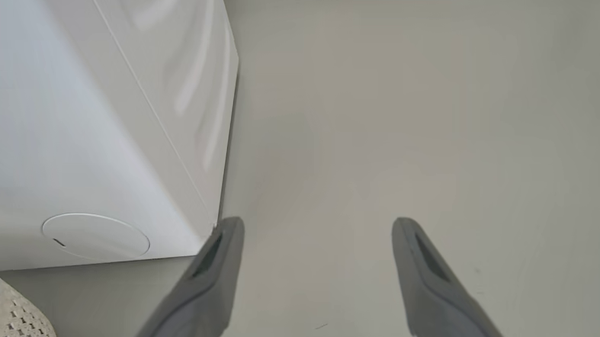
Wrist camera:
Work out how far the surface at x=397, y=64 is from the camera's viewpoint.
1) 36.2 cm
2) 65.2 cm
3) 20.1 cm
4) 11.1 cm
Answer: 2)
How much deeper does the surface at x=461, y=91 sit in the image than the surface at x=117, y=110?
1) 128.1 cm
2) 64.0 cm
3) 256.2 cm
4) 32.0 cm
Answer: 4)
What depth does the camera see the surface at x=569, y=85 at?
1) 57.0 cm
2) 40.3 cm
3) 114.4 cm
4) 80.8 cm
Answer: 1)
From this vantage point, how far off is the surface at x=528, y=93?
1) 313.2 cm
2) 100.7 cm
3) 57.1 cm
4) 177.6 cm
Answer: 3)
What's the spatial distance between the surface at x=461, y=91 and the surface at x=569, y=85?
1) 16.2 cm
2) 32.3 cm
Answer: 1)
